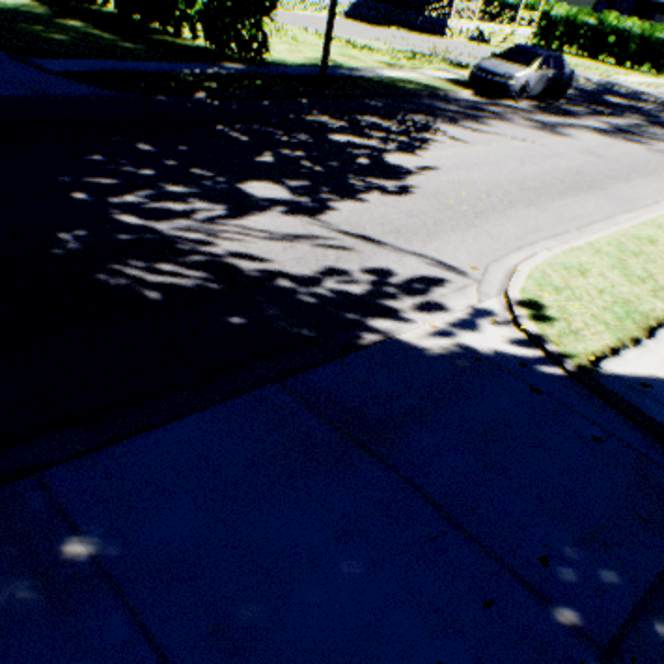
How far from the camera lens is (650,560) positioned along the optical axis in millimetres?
4310

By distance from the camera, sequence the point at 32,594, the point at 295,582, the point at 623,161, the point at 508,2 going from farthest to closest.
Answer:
the point at 508,2, the point at 623,161, the point at 295,582, the point at 32,594

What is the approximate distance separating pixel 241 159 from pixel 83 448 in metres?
7.45

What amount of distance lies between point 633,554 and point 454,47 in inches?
1388

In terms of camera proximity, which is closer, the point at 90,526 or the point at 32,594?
the point at 32,594

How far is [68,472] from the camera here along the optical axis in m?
4.01

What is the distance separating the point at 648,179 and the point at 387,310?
444 inches

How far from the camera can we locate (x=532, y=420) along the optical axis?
543cm

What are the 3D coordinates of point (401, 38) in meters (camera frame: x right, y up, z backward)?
(3.77, 15.78, -33.27)

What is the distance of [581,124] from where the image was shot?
790 inches

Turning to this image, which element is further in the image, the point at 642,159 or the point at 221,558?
the point at 642,159

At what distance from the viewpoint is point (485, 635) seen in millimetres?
3538

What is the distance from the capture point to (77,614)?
10.3 ft

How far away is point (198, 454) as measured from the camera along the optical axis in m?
4.37

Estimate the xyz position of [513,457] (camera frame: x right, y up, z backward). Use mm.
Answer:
(1511, -1064, -4930)

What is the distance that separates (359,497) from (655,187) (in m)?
13.4

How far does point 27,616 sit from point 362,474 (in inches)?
92.2

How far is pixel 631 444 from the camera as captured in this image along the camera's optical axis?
213 inches

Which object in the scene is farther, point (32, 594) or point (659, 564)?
point (659, 564)

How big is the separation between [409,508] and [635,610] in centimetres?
161

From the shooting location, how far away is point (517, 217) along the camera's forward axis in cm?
1064

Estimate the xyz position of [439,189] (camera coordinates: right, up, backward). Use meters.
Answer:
(1.98, 2.59, -11.20)

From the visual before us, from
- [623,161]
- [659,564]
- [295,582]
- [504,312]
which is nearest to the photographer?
[295,582]
